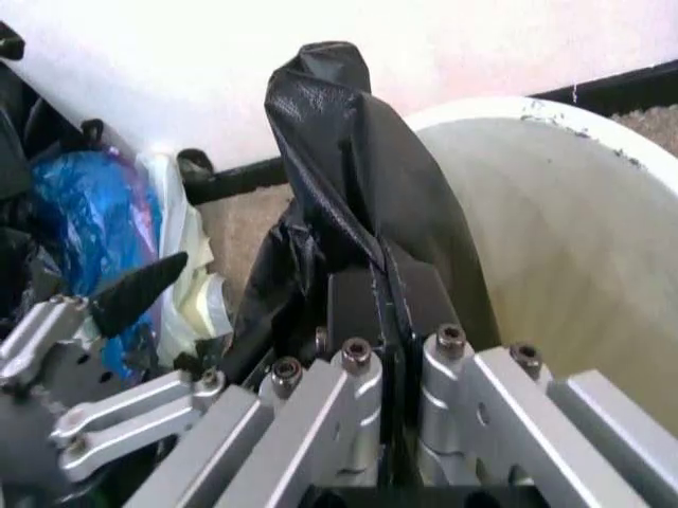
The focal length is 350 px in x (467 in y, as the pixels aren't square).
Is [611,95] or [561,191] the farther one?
[611,95]

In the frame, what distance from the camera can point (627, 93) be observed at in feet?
1.39

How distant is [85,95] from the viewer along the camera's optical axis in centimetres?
56.2

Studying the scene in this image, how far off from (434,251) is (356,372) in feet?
0.24

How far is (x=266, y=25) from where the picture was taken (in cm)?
42.9

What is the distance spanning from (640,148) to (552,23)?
0.27 meters

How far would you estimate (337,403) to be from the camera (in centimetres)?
7.2

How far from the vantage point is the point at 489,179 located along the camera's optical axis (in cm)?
25.1

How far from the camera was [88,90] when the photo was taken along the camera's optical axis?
552mm

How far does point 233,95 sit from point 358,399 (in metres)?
0.52

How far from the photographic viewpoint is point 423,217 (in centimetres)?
14.2

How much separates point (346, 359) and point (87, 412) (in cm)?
12.5

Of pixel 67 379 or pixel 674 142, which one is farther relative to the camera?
pixel 674 142

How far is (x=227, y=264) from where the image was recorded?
64.2 cm

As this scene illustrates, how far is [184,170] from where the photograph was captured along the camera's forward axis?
658 mm

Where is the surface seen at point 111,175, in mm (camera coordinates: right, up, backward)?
(-352, 95, -533)

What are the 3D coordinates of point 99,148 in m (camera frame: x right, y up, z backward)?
(-0.419, 0.143, -0.601)

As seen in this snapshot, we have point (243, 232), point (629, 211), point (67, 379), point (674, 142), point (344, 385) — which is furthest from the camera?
point (243, 232)

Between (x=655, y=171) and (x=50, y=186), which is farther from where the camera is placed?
(x=50, y=186)

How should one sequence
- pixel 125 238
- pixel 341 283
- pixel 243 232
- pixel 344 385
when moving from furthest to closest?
pixel 243 232 > pixel 125 238 > pixel 341 283 > pixel 344 385

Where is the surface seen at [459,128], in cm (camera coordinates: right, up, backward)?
(8.4, 6.5, -23.1)

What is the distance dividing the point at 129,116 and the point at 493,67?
1.898 feet

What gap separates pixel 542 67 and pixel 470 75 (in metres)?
0.09
